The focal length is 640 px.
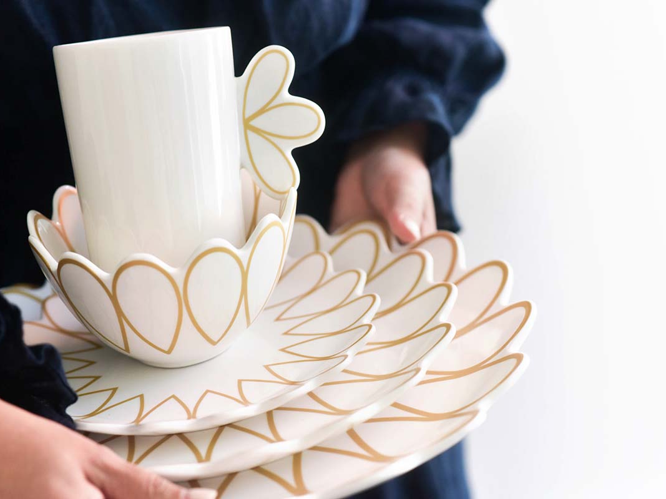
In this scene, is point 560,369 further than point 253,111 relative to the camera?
Yes

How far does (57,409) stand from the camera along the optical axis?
0.28 m

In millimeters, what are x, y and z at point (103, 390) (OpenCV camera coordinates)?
(-113, 69, 314)

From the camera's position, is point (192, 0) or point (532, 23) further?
point (532, 23)

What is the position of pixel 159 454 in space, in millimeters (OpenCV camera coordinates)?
(-74, 87, 271)

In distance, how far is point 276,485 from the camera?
0.84ft

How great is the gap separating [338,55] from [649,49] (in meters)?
0.42

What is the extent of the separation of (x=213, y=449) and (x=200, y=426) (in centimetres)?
1

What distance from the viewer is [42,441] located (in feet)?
0.76

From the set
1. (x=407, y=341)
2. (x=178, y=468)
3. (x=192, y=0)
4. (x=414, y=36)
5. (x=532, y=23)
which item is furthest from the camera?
(x=532, y=23)

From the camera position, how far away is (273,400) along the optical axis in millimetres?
269

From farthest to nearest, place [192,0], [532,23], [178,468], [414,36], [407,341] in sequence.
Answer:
[532,23]
[414,36]
[192,0]
[407,341]
[178,468]

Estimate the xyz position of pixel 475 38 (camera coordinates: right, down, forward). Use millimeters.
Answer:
(125, -184, 557)

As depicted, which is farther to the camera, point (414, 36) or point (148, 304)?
point (414, 36)

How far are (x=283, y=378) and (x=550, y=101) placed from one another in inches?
24.8

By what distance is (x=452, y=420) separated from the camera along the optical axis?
27cm

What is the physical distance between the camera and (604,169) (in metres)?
0.79

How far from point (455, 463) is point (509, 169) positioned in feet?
1.28

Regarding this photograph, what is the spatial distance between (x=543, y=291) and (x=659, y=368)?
0.18 meters

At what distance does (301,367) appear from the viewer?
0.31 meters

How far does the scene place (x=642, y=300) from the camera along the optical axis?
0.79 metres

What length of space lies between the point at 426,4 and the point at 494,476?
2.06 feet

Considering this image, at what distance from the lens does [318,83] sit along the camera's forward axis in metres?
0.56
